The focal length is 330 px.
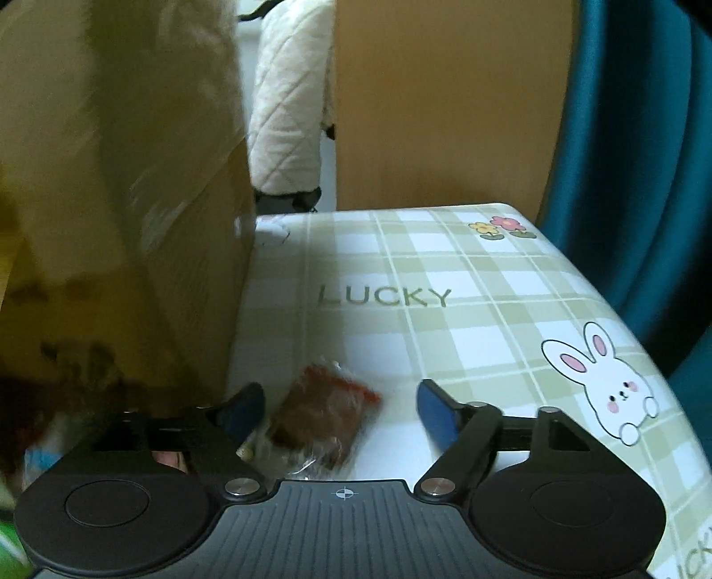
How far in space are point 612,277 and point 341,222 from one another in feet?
1.203

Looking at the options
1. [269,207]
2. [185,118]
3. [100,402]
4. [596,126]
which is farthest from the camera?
[269,207]

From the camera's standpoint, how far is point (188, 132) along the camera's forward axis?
11.8 centimetres

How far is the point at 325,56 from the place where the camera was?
0.490 metres

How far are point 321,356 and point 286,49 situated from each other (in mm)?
594

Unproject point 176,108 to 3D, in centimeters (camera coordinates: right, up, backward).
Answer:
(-6.4, 7.8, -10.1)

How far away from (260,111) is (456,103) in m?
0.405

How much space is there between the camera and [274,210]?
734 millimetres

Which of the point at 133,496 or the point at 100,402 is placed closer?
the point at 133,496

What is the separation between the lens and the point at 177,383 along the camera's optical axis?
0.128 metres

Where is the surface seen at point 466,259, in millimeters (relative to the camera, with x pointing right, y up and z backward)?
(106, 41, -266)

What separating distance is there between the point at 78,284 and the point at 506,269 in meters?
0.286

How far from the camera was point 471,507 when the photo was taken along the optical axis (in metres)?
0.048

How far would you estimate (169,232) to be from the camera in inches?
4.26

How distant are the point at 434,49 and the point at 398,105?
0.326 ft

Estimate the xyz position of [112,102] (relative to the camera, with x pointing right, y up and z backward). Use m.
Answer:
(-0.062, 0.056, -0.061)

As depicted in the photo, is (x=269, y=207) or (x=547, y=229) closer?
(x=547, y=229)

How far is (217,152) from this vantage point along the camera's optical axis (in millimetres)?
162

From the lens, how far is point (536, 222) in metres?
0.407

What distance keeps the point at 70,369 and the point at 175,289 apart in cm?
7.2

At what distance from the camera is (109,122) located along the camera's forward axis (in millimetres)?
62

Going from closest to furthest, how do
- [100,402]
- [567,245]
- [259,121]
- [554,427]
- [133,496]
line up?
[133,496], [554,427], [100,402], [567,245], [259,121]

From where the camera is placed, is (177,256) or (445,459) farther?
(177,256)
